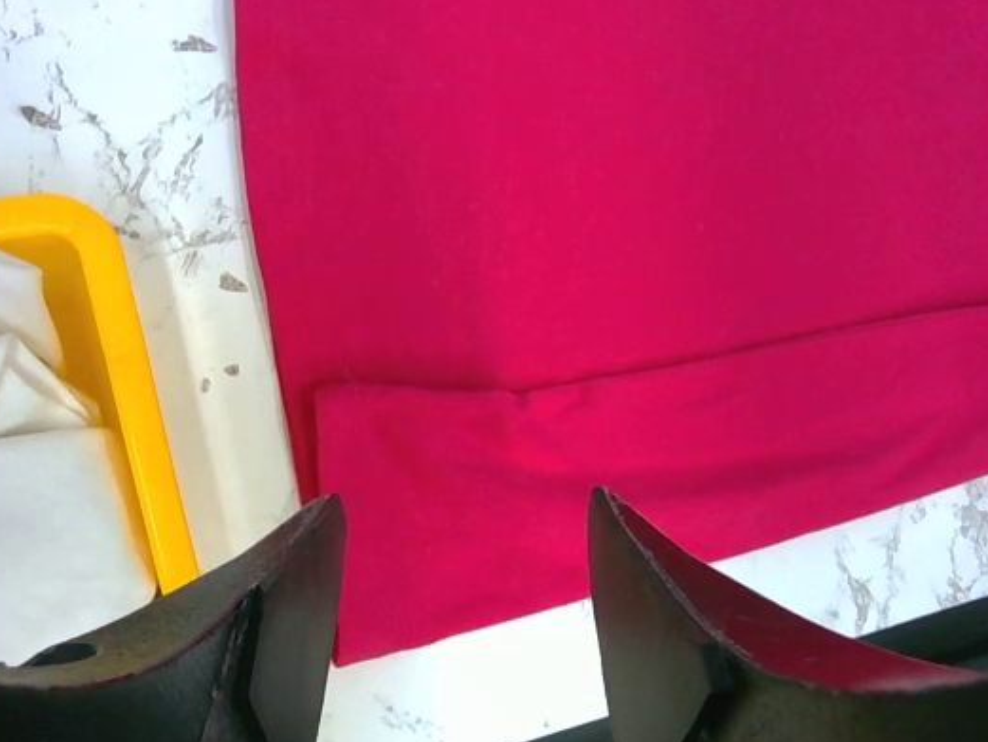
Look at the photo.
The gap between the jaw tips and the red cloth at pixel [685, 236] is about 10.2 inches.
